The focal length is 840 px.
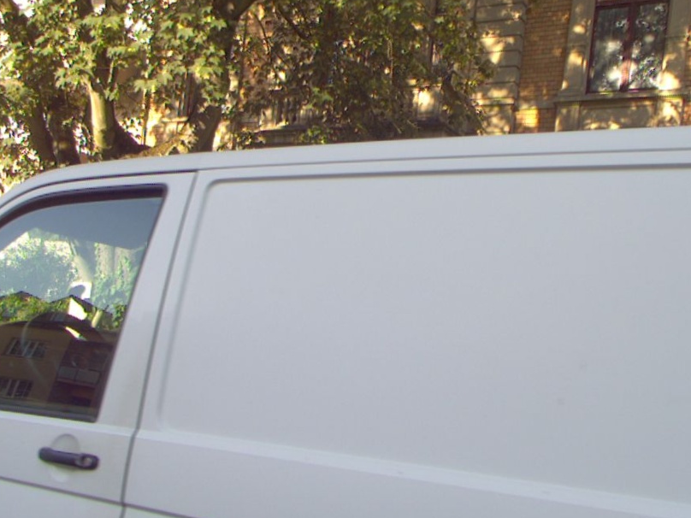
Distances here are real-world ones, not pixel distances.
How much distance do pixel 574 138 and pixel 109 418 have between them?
138 cm

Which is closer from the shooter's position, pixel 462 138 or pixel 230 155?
pixel 462 138

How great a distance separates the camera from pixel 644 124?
57.9 inches

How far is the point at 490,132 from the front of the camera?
165 cm

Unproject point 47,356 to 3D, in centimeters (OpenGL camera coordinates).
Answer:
(-90, -28, -249)

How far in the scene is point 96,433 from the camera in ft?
8.94

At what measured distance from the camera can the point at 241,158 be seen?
2.24 m

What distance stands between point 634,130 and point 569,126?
0.11m

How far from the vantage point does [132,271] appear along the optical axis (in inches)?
80.6

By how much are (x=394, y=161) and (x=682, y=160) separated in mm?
535

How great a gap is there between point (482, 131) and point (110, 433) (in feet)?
5.50

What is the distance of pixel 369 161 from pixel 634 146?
512mm

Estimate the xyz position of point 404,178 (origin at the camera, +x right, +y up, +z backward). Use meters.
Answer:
(0.12, 0.16, -1.84)

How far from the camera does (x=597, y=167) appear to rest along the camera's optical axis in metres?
1.56

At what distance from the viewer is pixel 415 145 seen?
6.47ft

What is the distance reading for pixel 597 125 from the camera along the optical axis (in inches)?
59.5

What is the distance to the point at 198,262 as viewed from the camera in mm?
2002

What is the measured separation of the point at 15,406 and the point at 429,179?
1.50 metres

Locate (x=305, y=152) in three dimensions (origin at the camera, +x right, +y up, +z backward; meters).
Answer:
(-0.10, 0.25, -2.13)
